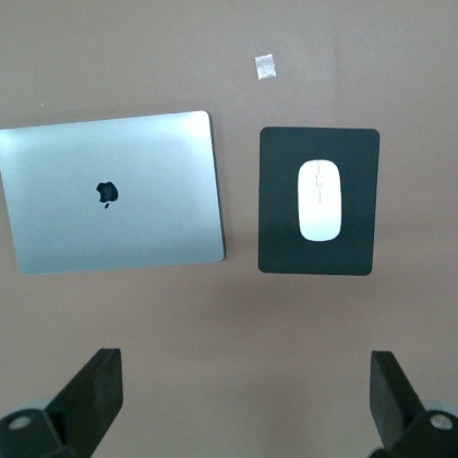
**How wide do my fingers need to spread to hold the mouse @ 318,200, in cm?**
5.9 cm

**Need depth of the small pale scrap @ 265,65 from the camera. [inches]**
22.3 in

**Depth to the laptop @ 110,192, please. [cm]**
59.2 cm

